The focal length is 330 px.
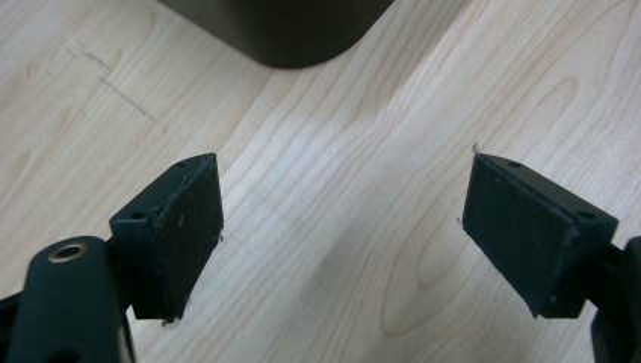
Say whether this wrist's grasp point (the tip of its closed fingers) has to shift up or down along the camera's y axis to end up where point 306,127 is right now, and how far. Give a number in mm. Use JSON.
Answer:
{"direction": "up", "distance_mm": 28}

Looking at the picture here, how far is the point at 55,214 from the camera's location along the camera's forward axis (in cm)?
17.9

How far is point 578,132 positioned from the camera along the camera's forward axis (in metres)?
0.128

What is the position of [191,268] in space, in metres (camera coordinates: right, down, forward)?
(-0.033, 0.022, 0.082)

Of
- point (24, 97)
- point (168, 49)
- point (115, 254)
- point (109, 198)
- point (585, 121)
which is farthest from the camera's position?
point (24, 97)

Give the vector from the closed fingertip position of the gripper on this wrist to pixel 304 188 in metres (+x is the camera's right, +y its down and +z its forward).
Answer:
(-0.017, 0.001, 0.037)

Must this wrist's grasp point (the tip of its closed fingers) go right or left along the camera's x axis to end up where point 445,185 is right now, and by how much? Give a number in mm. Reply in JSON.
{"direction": "right", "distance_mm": 41}

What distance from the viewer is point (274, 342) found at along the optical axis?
13.0 centimetres

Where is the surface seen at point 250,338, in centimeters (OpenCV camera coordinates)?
(-2.9, 6.3, 13.3)

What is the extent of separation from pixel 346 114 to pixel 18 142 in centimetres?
21.1

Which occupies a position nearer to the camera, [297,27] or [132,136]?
[297,27]

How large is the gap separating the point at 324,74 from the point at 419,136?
0.191ft

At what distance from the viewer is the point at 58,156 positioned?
0.636ft

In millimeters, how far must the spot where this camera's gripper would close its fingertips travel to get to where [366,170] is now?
35

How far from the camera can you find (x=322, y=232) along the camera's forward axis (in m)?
0.140

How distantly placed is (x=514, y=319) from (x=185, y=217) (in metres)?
0.113

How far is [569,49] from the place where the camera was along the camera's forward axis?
0.459ft

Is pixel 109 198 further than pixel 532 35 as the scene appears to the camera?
Yes

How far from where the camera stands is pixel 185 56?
194mm

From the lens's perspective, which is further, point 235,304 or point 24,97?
point 24,97

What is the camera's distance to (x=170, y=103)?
0.607 feet

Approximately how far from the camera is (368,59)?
0.162 metres

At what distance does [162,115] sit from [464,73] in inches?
6.24

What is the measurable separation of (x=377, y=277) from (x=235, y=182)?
79mm

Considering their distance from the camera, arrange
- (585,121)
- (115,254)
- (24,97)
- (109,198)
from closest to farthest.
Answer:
1. (115,254)
2. (585,121)
3. (109,198)
4. (24,97)

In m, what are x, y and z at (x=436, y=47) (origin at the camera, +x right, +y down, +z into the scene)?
(0.055, -0.064, 0.155)

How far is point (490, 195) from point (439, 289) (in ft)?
0.159
